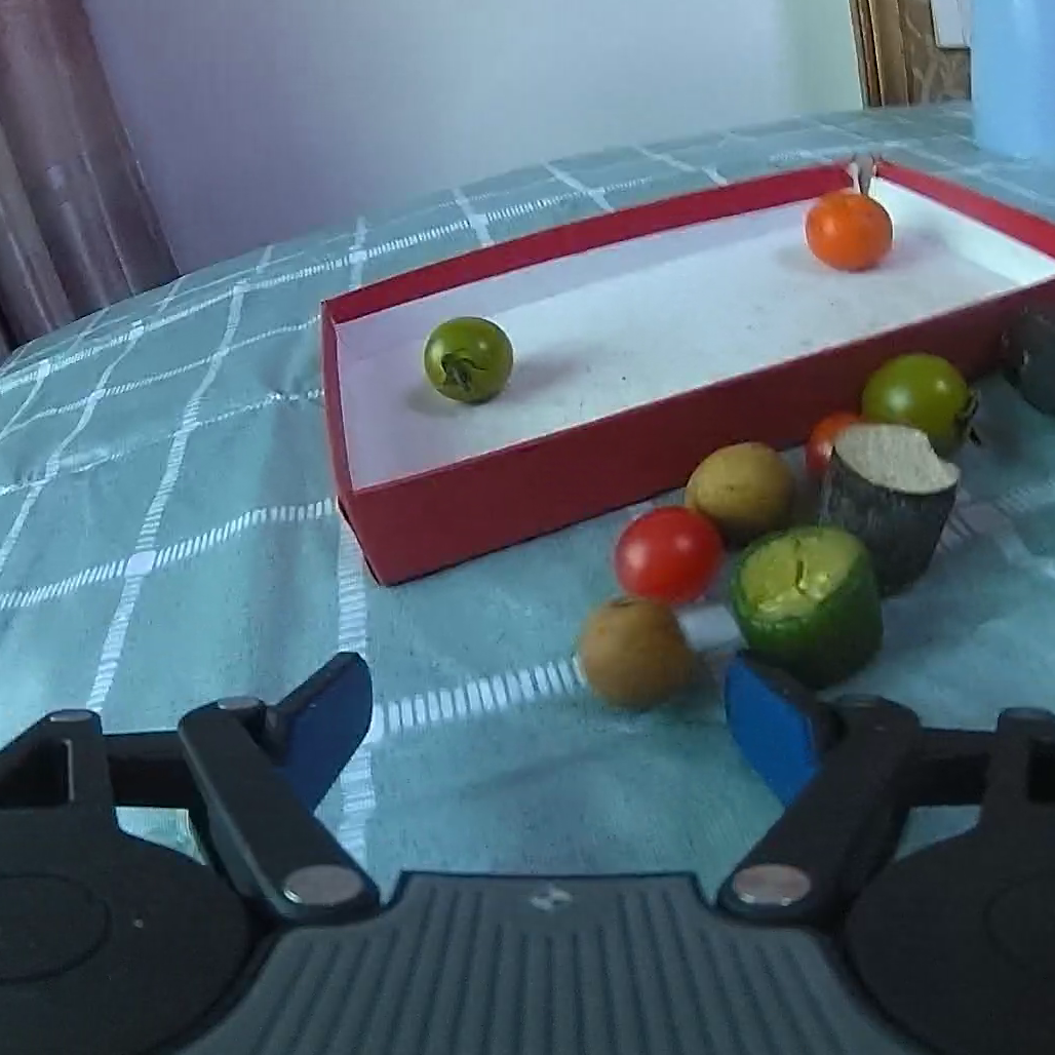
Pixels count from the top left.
Discarding the one that sits higher in the picture, which of the brown fruit at column 635, row 657 or the green tomato at column 465, row 356 is kept?

The brown fruit

To bring the green tomato at column 465, row 356 into the middle of the view after focusing on the brown fruit at column 635, row 657, should I tell the operator to pan left or right?

Left

If a flash went off at the camera, which object would its light reach first, the green tomato at column 465, row 356 or the brown fruit at column 635, row 657?

The brown fruit

Which border of the frame, right or left, lies furthest from the orange fruit at column 847, row 226?

Left

If a depth map placed the orange fruit at column 847, row 226 at the distance where the brown fruit at column 635, row 657 really is, would the mapped distance for the orange fruit at column 847, row 226 be too high or too low?

Too low

